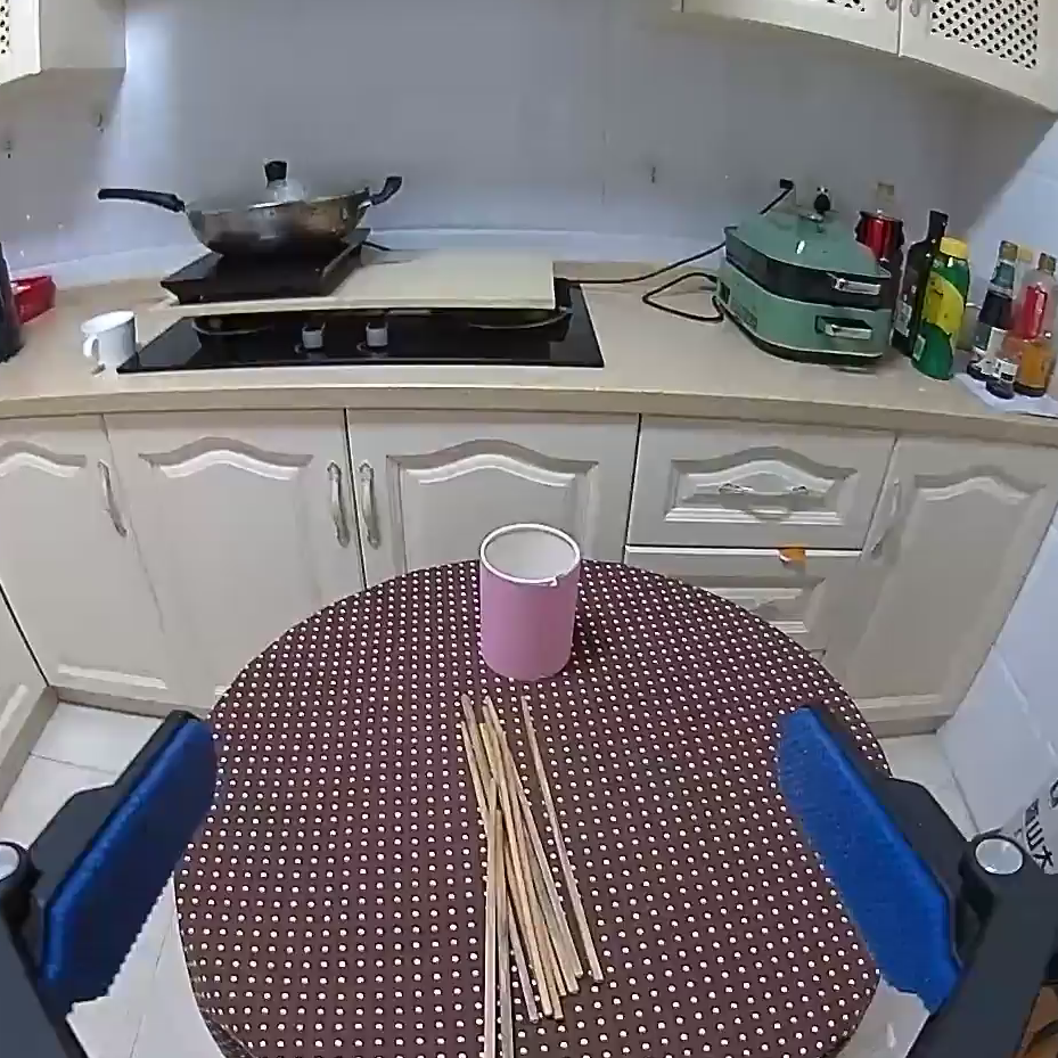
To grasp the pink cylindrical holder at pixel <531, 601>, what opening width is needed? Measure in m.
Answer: 0.079 m.
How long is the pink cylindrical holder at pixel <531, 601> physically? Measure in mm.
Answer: 136 mm.
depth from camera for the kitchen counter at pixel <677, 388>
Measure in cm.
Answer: 92.1 cm.
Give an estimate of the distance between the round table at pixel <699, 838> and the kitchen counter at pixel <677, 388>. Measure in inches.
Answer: 24.6 in.
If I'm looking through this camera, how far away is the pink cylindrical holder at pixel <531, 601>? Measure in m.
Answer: 0.547 m.
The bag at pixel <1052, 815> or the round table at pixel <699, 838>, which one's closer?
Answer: The round table.
